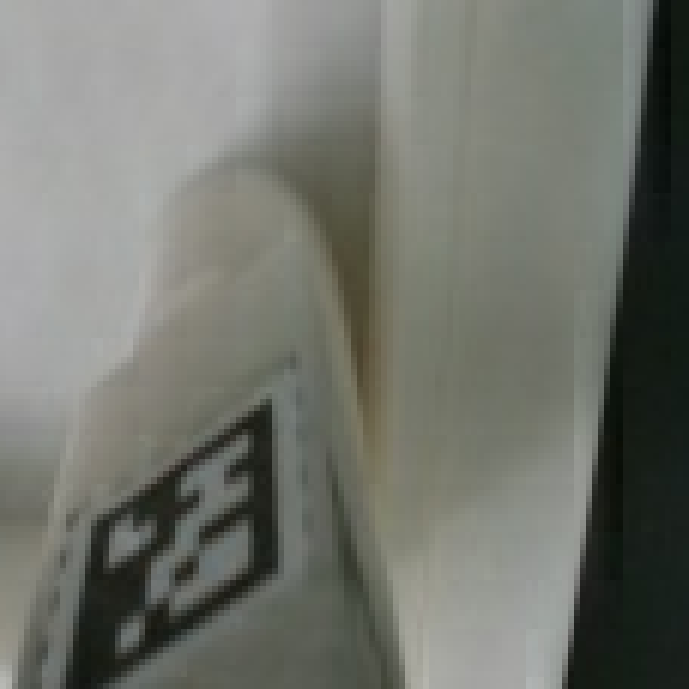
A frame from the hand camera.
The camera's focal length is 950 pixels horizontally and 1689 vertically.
**Question:** How far back from the lens is the surface at column 57, row 232? In cm, please. Roughly is fine.
**Answer:** 14 cm

**Question:** What depth does the camera see the surface at column 148, row 232 at? In cm, please. Roughly is fine.
**Answer:** 14 cm

**Question:** How far is the surface at column 534, row 583 located from the surface at column 148, row 232? In cm, please. Roughly is fine.
**Answer:** 6 cm

**Question:** Estimate the distance between the camera and the surface at column 39, row 607. In cm, please. Roughly is fine.
**Answer:** 8 cm

**Question:** What is the distance between the camera and the surface at column 534, row 583? In cm, please. Roughly is fine.
**Answer:** 13 cm

**Question:** what is distance of the surface at column 673, row 432 to the camera
In cm, please. Roughly is fine.
**Answer:** 16 cm

**Question:** What's the distance to the surface at column 504, row 299 from the camera position? In cm, please. Roughly is fine.
**Answer:** 12 cm

